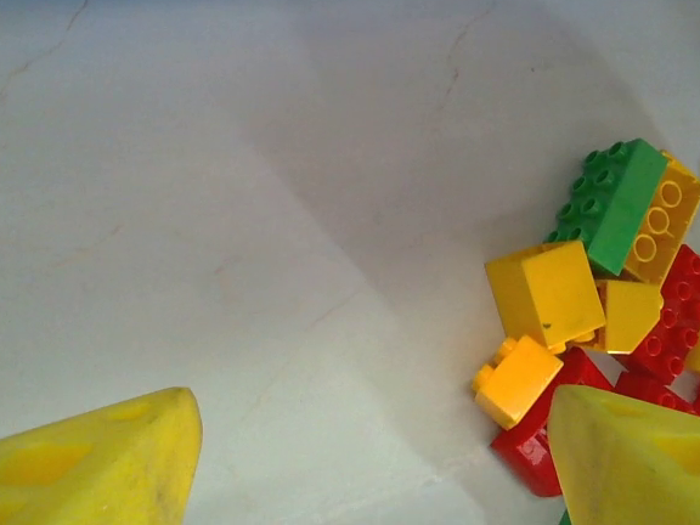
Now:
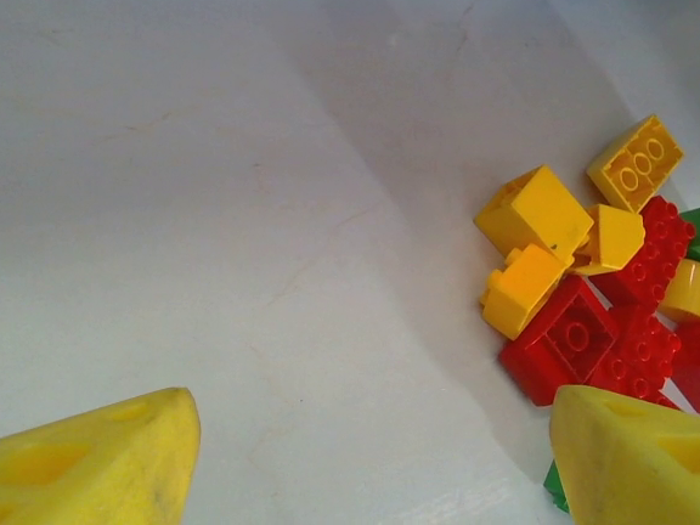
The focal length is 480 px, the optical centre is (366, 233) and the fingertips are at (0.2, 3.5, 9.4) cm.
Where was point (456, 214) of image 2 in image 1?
[447, 291]
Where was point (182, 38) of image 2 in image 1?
[128, 135]
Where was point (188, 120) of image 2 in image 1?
[142, 231]
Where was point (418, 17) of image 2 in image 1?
[400, 58]
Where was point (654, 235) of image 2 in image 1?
[675, 298]
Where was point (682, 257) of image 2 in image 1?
out of view
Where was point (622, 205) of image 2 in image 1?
[636, 279]
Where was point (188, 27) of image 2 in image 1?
[134, 120]
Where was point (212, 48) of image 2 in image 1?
[162, 141]
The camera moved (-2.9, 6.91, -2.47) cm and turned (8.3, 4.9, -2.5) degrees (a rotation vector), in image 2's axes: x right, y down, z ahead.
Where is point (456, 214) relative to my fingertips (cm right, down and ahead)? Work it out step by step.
Same point in image 1: (447, 291)
Lens distortion: small
Without the rotation = (447, 291) rotated by (-8.3, -4.9, 2.5) degrees = (403, 365)
Disparity in y = 365 - 214 = 151 px
Pixels from centre = 365 - 233 = 132 px
Depth = (focal length · move down - pixels from centre · move ahead) / disparity = (480 · 6.91 - 132 · (-2.47)) / 151 = (3316.8 - (-326.04)) / 151 = 3642.84 / 151 = 24.1 cm
Right of the camera = (x - centre x) · depth / focal length = (456 - 366) · 24.1 / 480 = 4.5 cm
Down from the camera = (y - centre y) · depth / focal length = (214 - 233) · 24.1 / 480 = -1.0 cm
Offset = (right, down, depth) - fingertips = (4.5, -1.0, 24.1) - (0.2, 3.5, 9.4) = (4.3, -4.5, 14.7) cm
Between the fingers? no
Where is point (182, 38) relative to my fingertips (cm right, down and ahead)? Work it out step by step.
Same point in image 1: (128, 135)
Lens distortion: small
Without the rotation = (128, 135) rotated by (-8.3, -4.9, 2.5) degrees = (83, 192)
Disparity in y = 192 - 38 = 154 px
Pixels from centre = 192 - 233 = -41 px
Depth = (focal length · move down - pixels from centre · move ahead) / disparity = (480 · 6.91 - (-41) · (-2.47)) / 154 = (3316.8 - 101.27) / 154 = 3215.53 / 154 = 20.9 cm
Right of the camera = (x - centre x) · depth / focal length = (182 - 366) · 20.9 / 480 = -8.0 cm
Down from the camera = (y - centre y) · depth / focal length = (38 - 233) · 20.9 / 480 = -8.5 cm
Offset = (right, down, depth) - fingertips = (-8.0, -8.5, 20.9) - (0.2, 3.5, 9.4) = (-8.2, -12.0, 11.5) cm
Between the fingers? no
